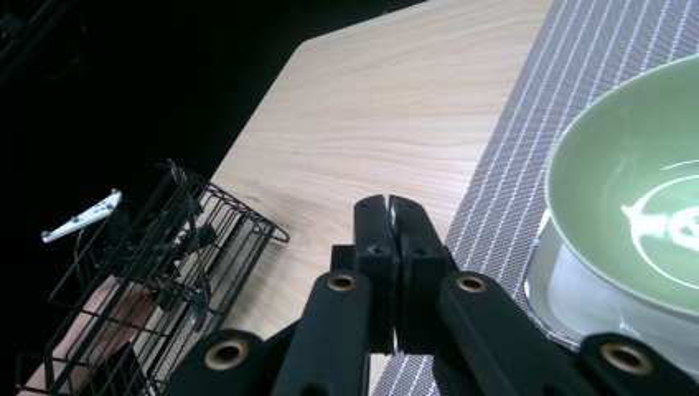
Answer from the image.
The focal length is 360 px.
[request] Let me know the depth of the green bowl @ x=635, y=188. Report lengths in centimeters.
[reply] About 19.3 cm
